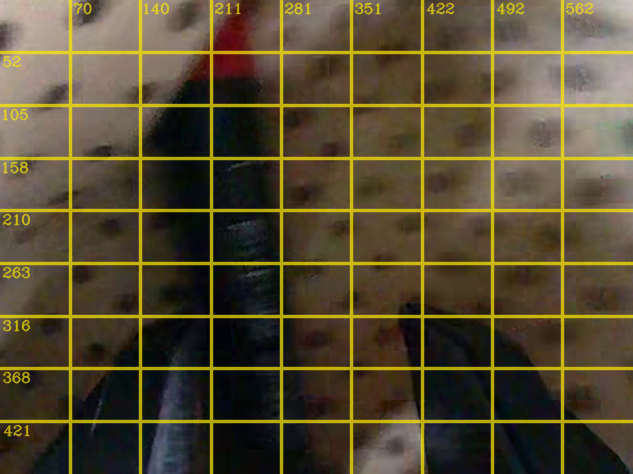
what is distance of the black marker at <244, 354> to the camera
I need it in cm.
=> Approximately 9.6cm.
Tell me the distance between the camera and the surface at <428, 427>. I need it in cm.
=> Close to 8.7cm.
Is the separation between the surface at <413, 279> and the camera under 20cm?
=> yes
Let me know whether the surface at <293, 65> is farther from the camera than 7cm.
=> yes
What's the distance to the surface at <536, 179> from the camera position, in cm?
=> Somewhere near 9.7cm.
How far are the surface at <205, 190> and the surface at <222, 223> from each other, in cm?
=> Looks like 0.6cm.
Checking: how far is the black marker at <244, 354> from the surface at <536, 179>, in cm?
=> roughly 5.3cm
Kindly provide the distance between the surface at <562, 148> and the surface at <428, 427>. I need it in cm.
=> Approximately 4.6cm.
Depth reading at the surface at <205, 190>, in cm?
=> I'd estimate 9.3cm.
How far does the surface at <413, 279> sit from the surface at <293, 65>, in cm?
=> Straight line: 4.2cm.
